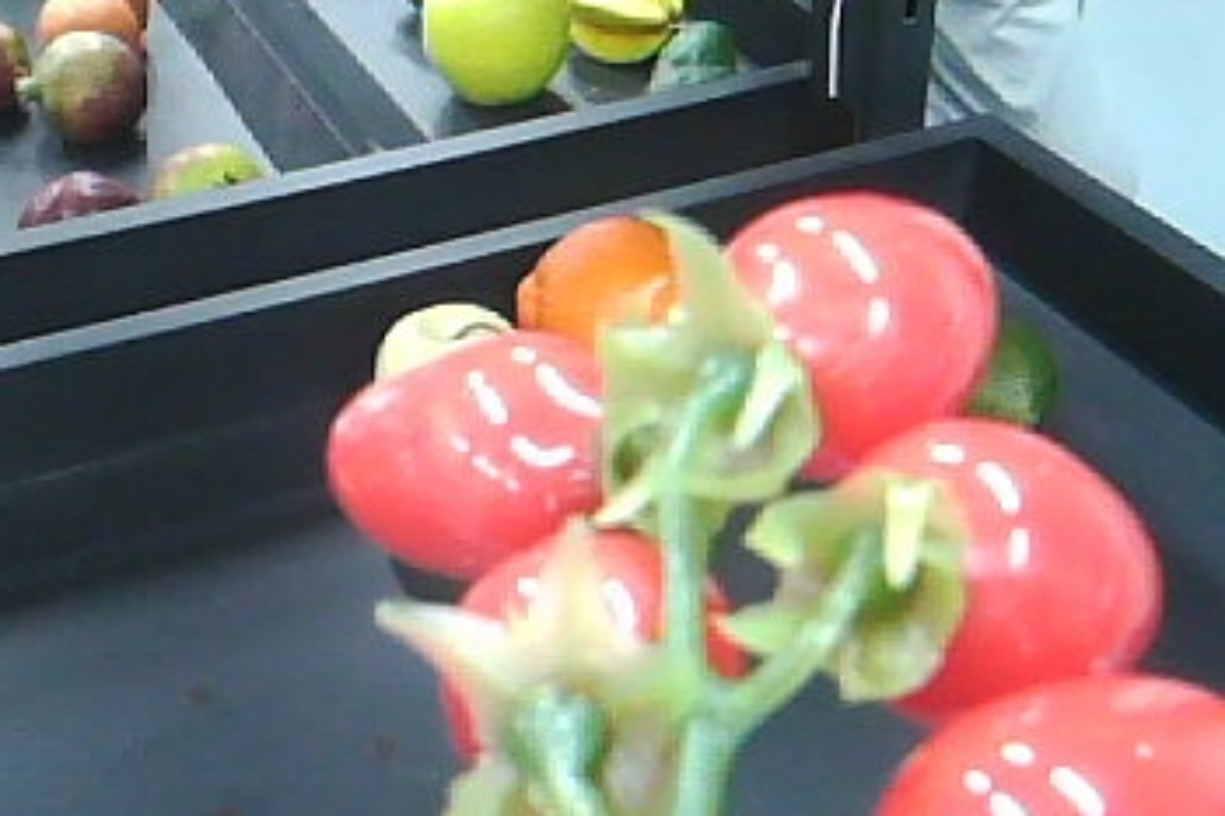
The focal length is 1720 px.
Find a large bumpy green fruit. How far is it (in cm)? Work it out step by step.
Location: (498, 19)
Endpoints: (425, 26), (568, 26)
Span in pixels = 568 - 425 = 143 px
Physical span: about 10.2 cm
Distance = focal length * physical span / span in pixels = 1720 * 10.2 / 143 = 122.7 cm
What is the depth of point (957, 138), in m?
1.049
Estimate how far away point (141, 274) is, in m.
1.001
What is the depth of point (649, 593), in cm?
10.6
